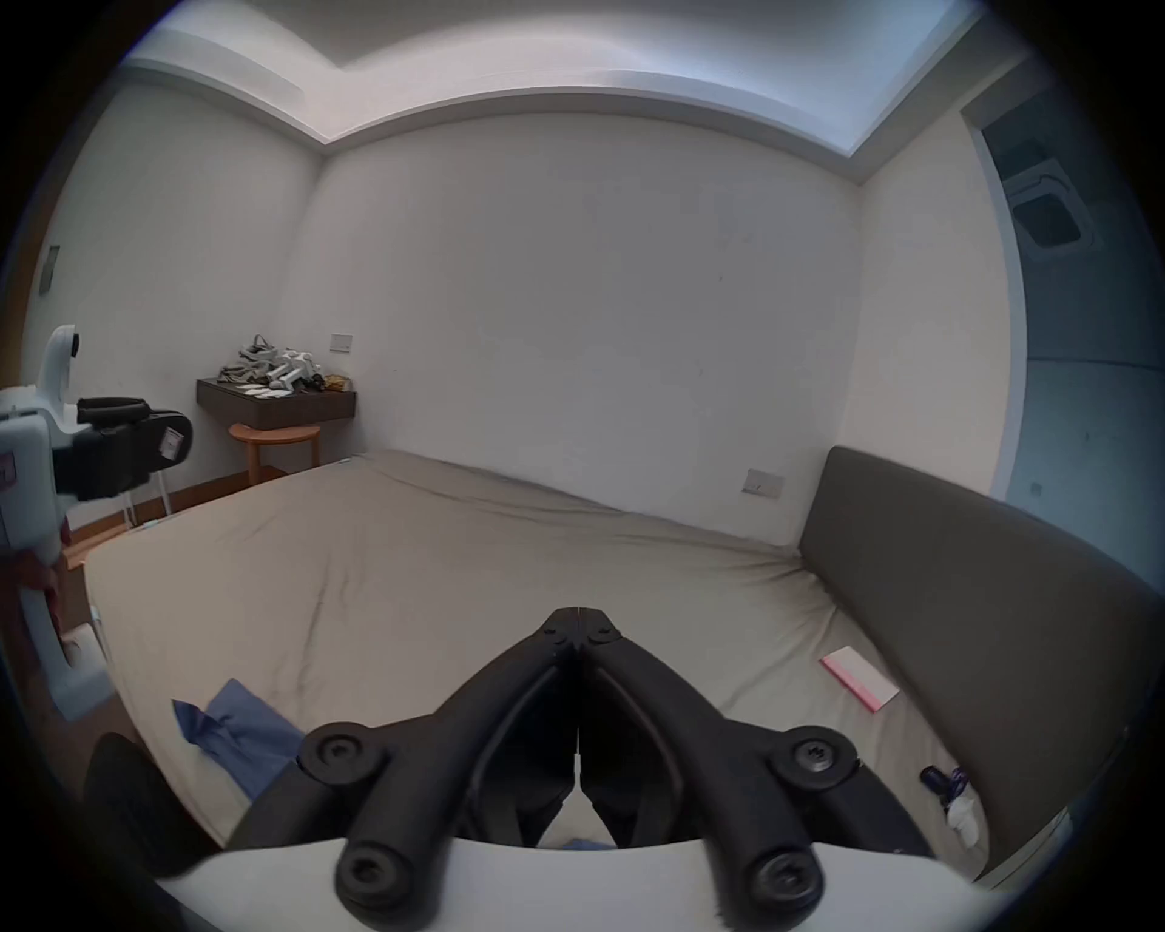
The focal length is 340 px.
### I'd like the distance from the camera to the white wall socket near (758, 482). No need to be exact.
1330 millimetres

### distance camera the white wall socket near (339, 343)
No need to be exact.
1506 millimetres

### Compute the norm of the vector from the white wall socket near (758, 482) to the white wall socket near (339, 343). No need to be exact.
2209 millimetres

